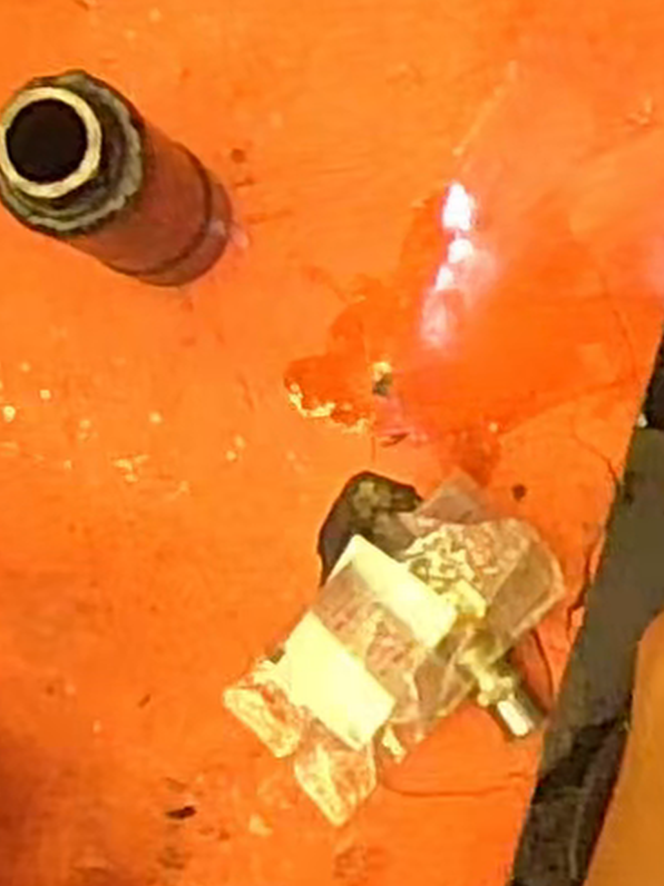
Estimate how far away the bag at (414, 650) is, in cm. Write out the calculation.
Edge pixels: (507, 514), (330, 824)
Actual span ≈ 13.9 cm
Span in pixels = √((507 - 330)² + (824 - 514)²) = 357 px
Focal length ≈ 1300 px
Depth = focal length · actual span / span in pixels = 1300 · 13.9 / 357 = 50.6 cm
